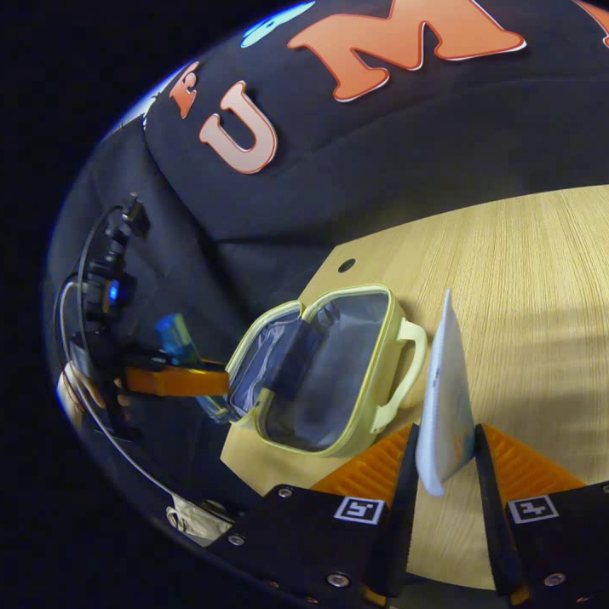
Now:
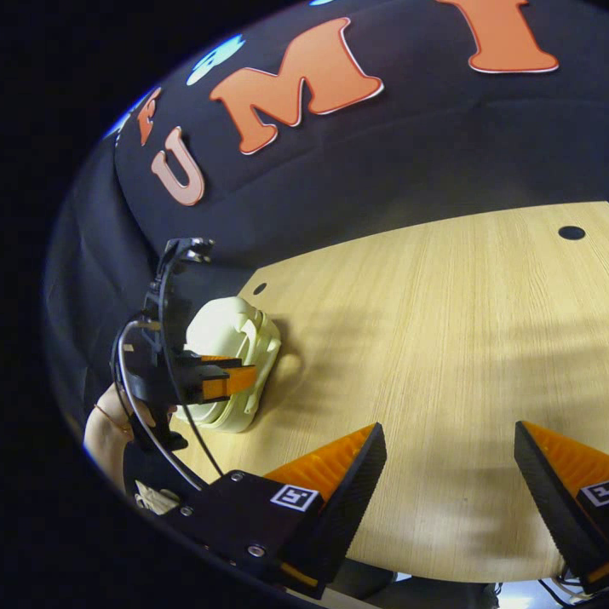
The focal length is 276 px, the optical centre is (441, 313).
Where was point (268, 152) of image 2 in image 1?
[373, 99]
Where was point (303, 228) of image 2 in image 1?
[408, 193]
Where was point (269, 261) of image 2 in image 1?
[354, 236]
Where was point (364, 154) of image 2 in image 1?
[498, 108]
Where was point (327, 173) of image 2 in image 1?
[449, 126]
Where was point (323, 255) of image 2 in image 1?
[432, 225]
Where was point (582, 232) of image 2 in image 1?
out of view
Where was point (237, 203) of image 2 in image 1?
[320, 163]
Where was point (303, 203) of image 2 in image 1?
[413, 162]
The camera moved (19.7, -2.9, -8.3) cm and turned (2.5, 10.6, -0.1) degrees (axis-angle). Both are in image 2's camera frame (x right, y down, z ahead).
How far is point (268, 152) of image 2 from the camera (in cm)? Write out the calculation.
Same point in image 1: (373, 99)
Lens distortion: too large to triangulate
Depth ≈ 42.9 cm
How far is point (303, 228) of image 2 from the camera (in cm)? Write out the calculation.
Same point in image 1: (408, 193)
Lens distortion: too large to triangulate
Depth ≈ 66.8 cm
